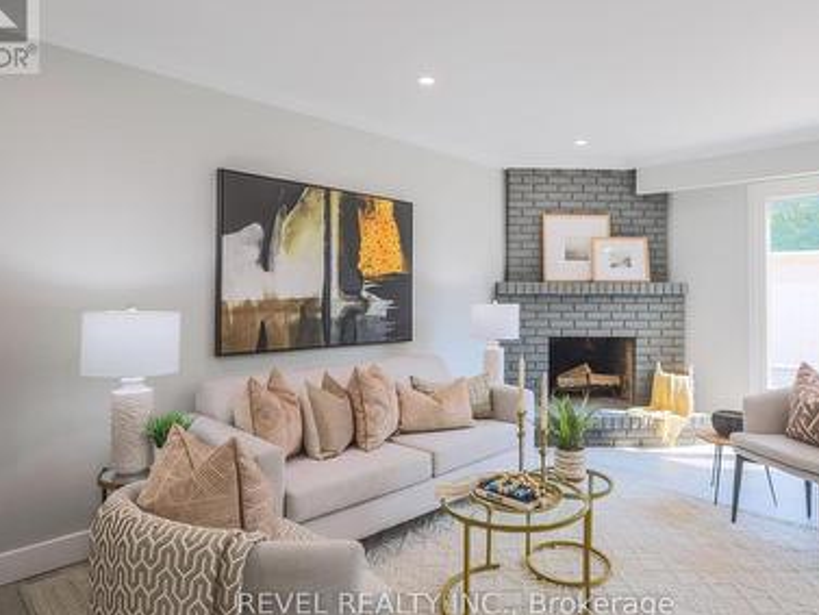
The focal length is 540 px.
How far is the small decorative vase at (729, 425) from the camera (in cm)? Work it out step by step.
Edge pixels: (711, 424), (743, 424)
Actual size: about 20.4 cm
Apparent size = 743 - 711 = 32 px
Distance = focal length * actual size / apparent size = 540 * 20.4 / 32 = 344.2 cm
